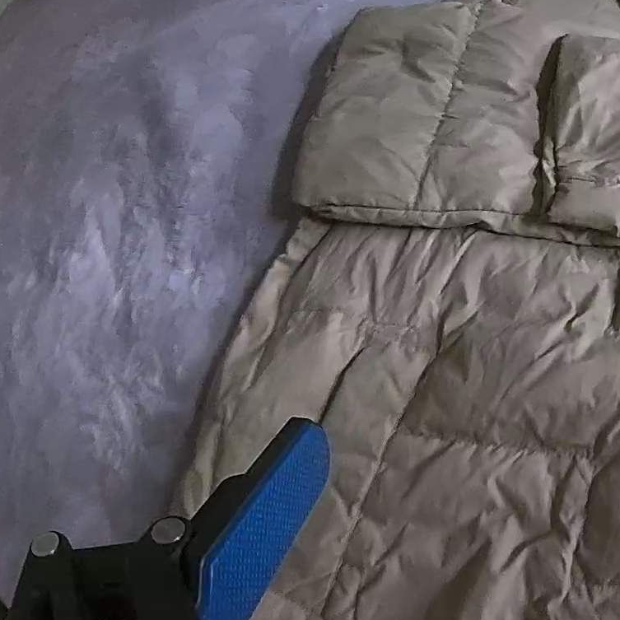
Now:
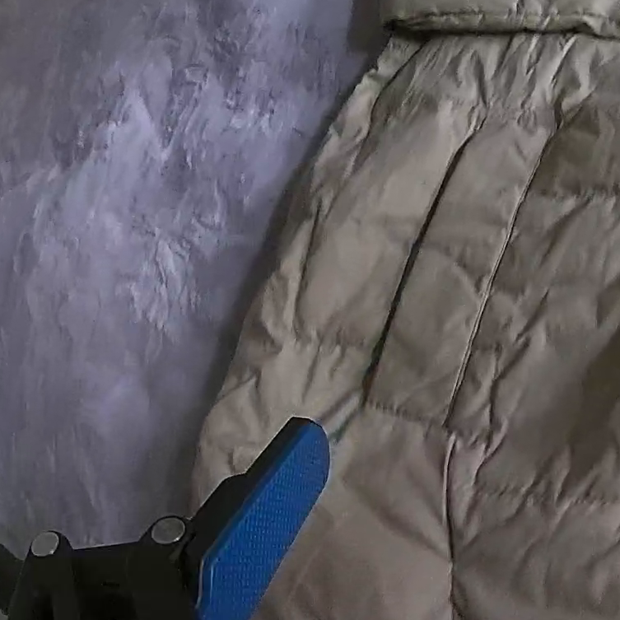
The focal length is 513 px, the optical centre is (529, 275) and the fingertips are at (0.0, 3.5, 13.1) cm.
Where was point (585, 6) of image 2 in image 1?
[486, 199]
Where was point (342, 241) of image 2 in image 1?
[241, 453]
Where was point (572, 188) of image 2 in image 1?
[437, 431]
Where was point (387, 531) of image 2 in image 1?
out of view
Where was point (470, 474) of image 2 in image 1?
out of view
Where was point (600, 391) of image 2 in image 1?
out of view
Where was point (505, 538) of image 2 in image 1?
out of view
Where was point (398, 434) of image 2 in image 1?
[286, 613]
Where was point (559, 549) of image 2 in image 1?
out of view
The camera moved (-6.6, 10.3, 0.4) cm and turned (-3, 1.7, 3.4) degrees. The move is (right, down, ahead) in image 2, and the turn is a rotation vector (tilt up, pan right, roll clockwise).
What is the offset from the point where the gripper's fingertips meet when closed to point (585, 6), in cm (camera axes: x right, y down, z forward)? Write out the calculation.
Match in image 1: (486, 199)
Lens distortion: too large to triangulate
Depth by eye ≈ 26.7 cm
Right of the camera ≈ 3.2 cm
Down from the camera ≈ -15.7 cm
Offset = (right, down, depth) − fingertips = (3.2, -15.7, 26.7) − (0.0, 3.5, 13.1) = (3.2, -19.2, 13.6) cm
Between the fingers? no
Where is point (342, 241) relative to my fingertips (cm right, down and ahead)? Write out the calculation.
Match in image 1: (241, 453)
Lens distortion: too large to triangulate
Depth by eye ≈ 21.8 cm
Right of the camera ≈ -8.4 cm
Down from the camera ≈ -1.5 cm
Offset = (right, down, depth) − fingertips = (-8.4, -1.5, 21.8) − (0.0, 3.5, 13.1) = (-8.4, -5.0, 8.7) cm
Between the fingers? no
